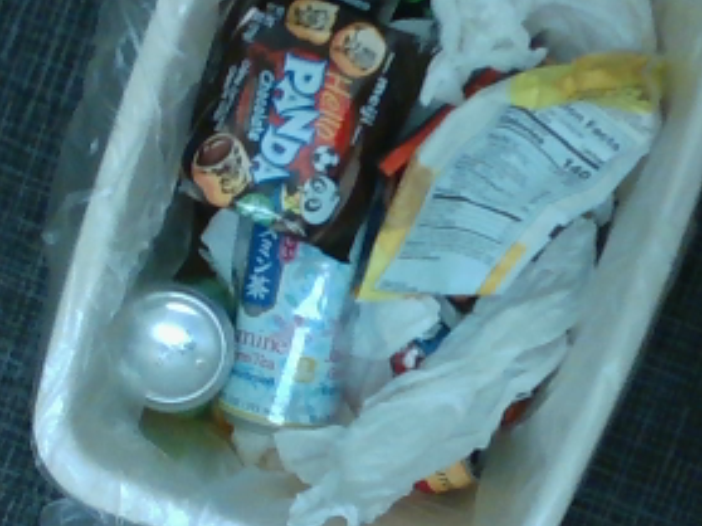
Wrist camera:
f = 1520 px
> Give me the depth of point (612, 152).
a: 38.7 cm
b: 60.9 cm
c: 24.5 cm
b
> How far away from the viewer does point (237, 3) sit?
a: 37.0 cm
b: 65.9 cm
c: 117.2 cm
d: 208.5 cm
b
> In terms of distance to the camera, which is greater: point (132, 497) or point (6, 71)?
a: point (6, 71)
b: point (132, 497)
a
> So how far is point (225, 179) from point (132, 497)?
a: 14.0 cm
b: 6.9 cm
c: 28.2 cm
a
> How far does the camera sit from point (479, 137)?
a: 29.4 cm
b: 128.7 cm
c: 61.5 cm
c
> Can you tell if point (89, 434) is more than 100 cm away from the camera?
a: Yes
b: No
b
